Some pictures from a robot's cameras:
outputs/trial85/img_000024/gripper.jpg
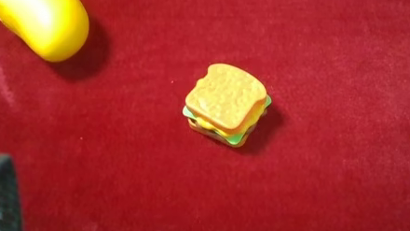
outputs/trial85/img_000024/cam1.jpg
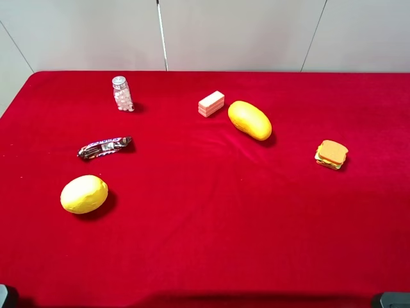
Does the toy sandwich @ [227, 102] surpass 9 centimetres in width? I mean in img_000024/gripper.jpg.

No

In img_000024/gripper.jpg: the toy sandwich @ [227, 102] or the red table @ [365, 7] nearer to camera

The toy sandwich

